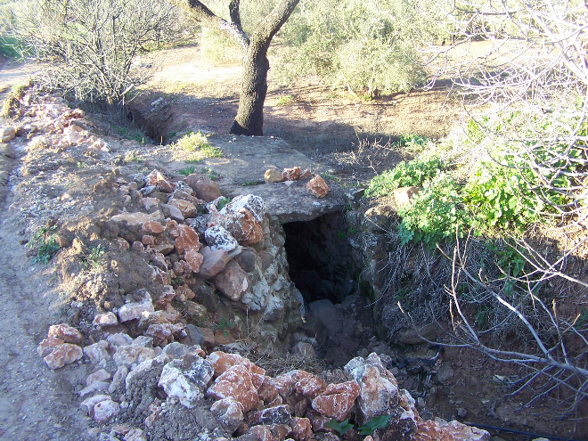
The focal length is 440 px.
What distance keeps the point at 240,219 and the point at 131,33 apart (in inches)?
288

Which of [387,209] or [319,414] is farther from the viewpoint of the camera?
[387,209]

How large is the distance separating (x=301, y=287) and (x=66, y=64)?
7.15m

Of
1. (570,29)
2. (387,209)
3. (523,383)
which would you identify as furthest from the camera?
(387,209)

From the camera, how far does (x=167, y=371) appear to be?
2.93 m

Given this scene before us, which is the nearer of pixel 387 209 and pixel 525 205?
pixel 525 205

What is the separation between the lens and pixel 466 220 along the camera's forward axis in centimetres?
502

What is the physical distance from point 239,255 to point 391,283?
2.02m

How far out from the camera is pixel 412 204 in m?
5.29

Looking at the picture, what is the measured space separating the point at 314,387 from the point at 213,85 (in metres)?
10.4

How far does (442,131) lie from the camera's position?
910 centimetres

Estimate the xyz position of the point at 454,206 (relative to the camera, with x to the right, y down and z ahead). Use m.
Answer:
(1.88, -0.17, 5.04)

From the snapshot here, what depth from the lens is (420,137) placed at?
8074 millimetres

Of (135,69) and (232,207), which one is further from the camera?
(135,69)

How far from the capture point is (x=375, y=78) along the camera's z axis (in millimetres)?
10209

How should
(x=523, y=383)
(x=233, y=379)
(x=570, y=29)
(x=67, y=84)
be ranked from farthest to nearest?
(x=67, y=84)
(x=523, y=383)
(x=570, y=29)
(x=233, y=379)

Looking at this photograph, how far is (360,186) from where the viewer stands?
6.38 metres

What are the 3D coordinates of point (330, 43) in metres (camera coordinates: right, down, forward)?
(0.92, -4.50, 10.98)

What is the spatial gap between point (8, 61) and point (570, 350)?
20.1m

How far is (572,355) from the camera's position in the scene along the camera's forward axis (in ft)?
14.1

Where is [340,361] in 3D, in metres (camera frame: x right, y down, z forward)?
(0.58, 1.73, 5.41)

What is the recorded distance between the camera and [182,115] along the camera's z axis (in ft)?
32.6

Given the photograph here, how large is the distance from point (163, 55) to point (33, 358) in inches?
554
